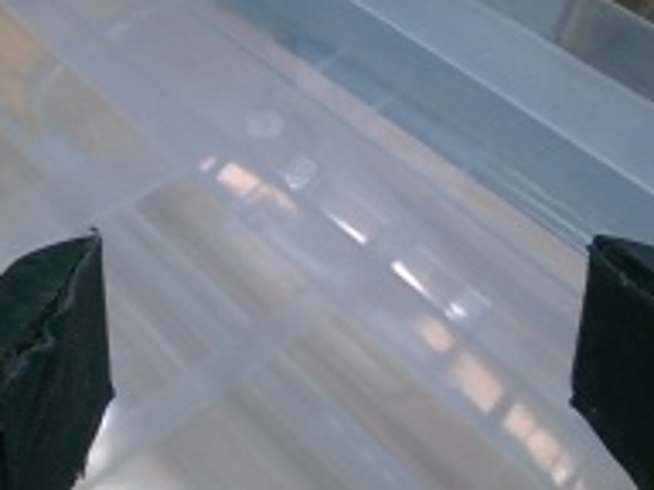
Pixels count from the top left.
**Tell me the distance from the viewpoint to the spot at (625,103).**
Measured from the camera, the spot at (625,103) is 238 millimetres away.

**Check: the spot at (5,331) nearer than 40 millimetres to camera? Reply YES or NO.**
NO

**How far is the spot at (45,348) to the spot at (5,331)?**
The spot at (45,348) and the spot at (5,331) sit about 5 millimetres from each other.

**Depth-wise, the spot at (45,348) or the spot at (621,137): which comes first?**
In the depth comparison of the spot at (45,348) and the spot at (621,137), the closer one is the spot at (45,348).

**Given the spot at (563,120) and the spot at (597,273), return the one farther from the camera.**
Of the spot at (563,120) and the spot at (597,273), the more remote from the camera is the spot at (563,120).

